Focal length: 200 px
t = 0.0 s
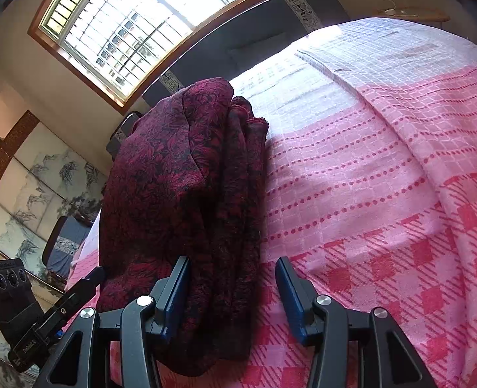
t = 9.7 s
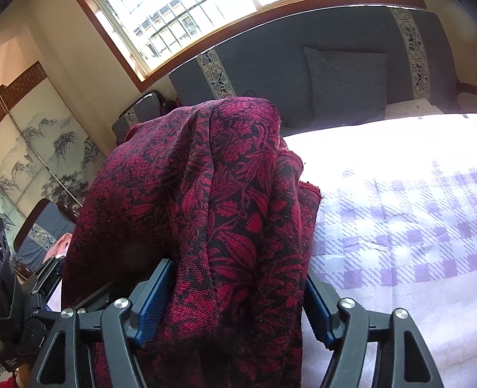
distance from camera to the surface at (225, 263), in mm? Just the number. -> 83
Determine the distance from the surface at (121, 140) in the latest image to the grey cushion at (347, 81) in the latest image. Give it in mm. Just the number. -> 1632
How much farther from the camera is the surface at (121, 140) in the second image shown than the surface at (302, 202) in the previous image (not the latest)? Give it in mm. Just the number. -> 1313
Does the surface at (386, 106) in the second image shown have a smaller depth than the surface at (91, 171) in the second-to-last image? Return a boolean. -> true
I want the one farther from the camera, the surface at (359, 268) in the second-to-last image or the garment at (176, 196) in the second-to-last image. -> garment at (176, 196) in the second-to-last image
